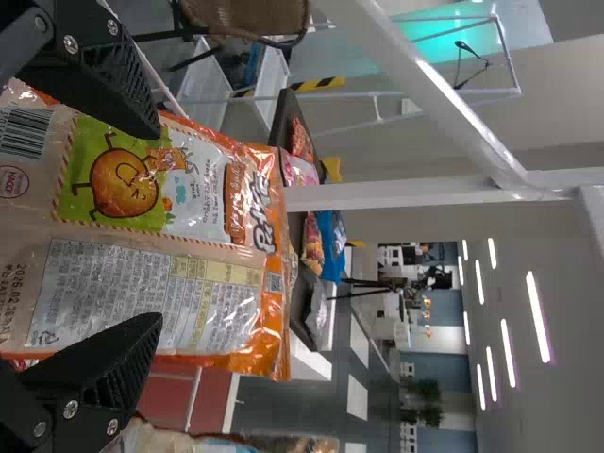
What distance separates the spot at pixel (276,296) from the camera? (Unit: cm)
Around 24.5 cm.
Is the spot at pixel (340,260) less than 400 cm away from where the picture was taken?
Yes
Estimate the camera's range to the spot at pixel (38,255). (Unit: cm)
I'd estimate 16.0 cm.
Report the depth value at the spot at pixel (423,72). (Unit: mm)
The camera is 184 mm from the spot at pixel (423,72).
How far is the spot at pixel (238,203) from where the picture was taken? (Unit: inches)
Maybe 9.2 in.
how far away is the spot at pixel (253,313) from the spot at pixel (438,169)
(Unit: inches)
About 64.2 in, straight-line.
